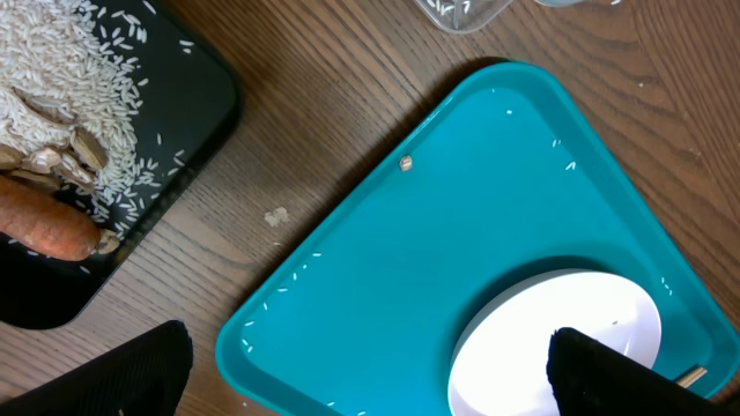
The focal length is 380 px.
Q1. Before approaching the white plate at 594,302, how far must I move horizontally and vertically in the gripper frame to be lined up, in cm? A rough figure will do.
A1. You'd move 19cm right and 13cm down.

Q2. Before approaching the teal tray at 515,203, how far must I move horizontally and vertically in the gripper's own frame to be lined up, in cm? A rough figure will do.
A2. Go 10cm right and 4cm down.

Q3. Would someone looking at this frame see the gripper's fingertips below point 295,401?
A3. No.

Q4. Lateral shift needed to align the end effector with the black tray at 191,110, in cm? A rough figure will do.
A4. Around 10cm left.

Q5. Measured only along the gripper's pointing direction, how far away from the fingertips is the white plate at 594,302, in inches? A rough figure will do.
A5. Close to 7in.

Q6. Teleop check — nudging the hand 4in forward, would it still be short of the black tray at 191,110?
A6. yes

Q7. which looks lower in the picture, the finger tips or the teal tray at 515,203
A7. The finger tips are lower in the picture.

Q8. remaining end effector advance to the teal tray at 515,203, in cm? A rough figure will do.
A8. Approx. 17cm.

